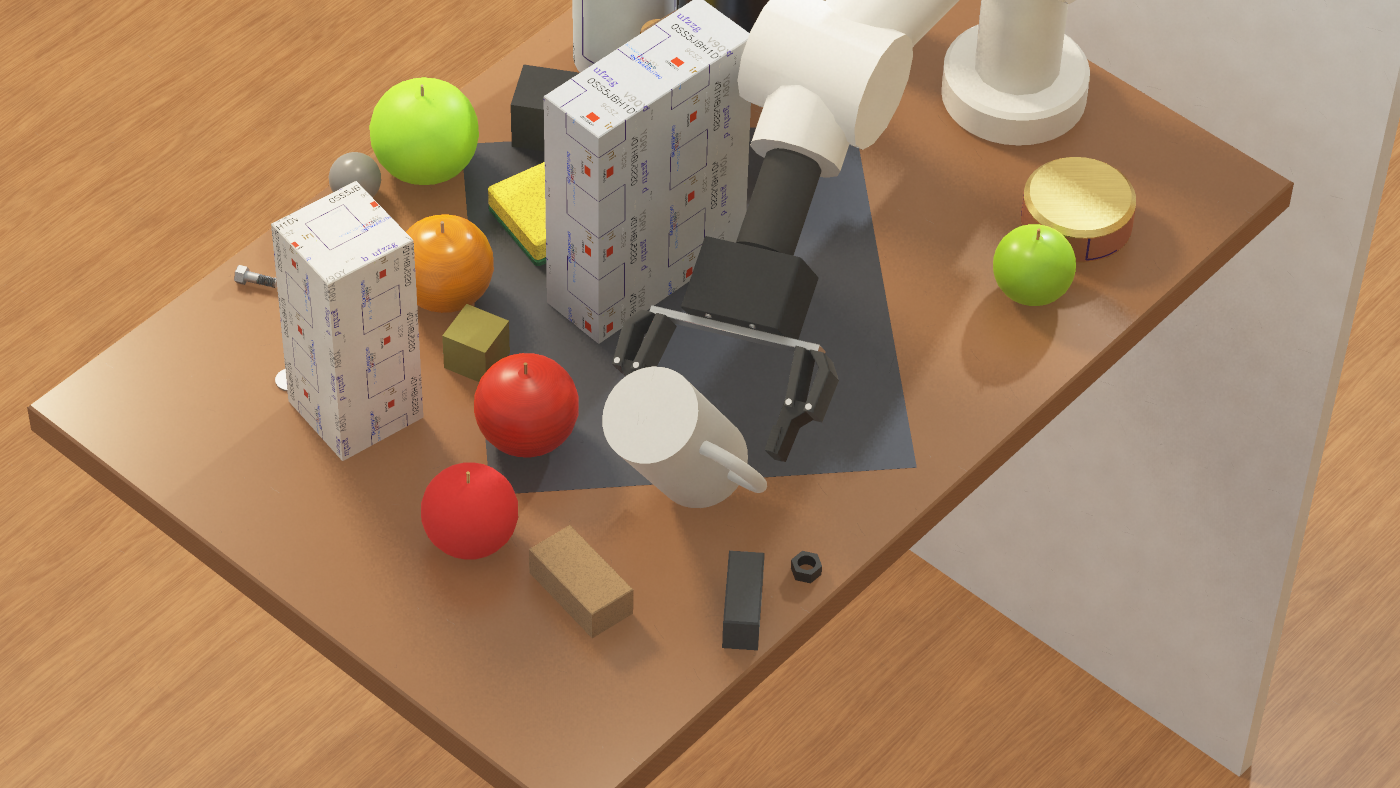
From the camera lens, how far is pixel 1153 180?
284.4cm

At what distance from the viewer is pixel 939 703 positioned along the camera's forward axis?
3632 mm

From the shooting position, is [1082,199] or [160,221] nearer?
[1082,199]

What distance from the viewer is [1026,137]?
285.4 centimetres

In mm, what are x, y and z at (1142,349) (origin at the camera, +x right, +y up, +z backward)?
(395, 40, -3297)

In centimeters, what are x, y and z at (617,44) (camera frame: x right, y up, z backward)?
(-6.4, 27.0, -285.2)

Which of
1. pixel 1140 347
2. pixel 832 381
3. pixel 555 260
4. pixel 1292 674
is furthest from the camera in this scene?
pixel 1292 674

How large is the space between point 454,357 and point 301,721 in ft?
3.284

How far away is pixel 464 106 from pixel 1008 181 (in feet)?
1.384

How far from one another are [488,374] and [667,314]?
0.139 m

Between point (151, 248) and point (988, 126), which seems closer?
point (988, 126)

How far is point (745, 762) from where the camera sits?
3.581 meters

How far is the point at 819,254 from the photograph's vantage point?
109.65 inches

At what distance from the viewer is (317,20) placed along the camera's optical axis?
425.4cm

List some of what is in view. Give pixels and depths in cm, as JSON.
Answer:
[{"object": "block", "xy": [743, 600], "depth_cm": 252.8}, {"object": "ball", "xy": [355, 171], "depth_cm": 278.1}]

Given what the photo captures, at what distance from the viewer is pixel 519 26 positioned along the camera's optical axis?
425.4 cm

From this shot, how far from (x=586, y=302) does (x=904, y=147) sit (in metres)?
0.316

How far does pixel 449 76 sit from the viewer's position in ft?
13.773
